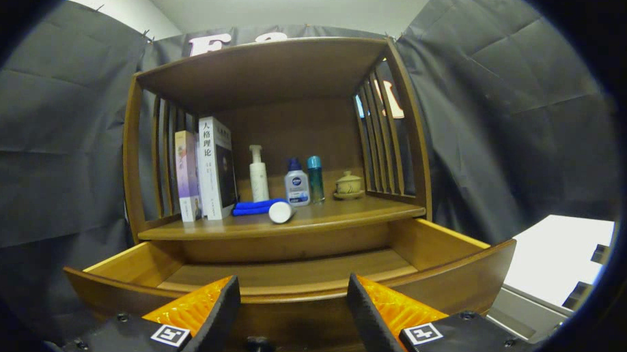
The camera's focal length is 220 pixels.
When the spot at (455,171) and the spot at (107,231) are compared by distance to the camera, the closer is the spot at (107,231).
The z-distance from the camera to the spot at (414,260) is 33 centimeters.
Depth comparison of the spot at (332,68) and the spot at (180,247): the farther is the spot at (332,68).
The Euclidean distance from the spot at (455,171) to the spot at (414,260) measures 83 centimeters.
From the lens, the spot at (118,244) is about 60 centimeters away.
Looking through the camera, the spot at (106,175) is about 63 centimeters away.
